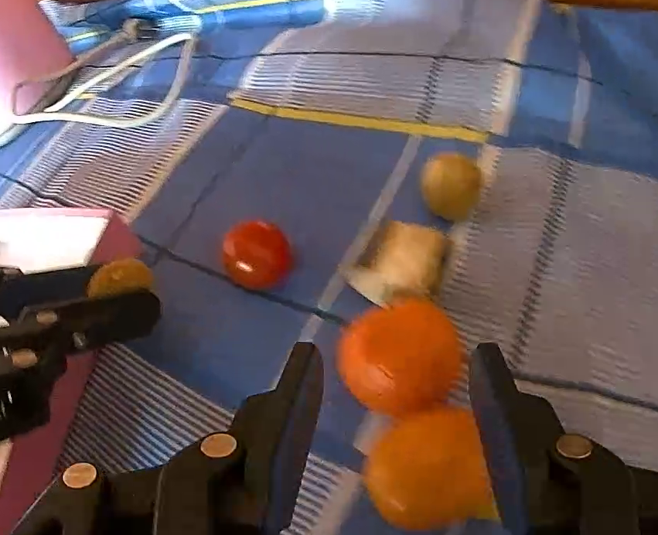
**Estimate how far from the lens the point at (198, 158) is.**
268 millimetres

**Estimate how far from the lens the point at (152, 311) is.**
169 millimetres

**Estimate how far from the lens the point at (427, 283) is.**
158 millimetres

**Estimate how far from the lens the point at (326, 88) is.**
269 millimetres

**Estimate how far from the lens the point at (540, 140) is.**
201 millimetres

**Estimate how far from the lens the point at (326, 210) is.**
220 millimetres

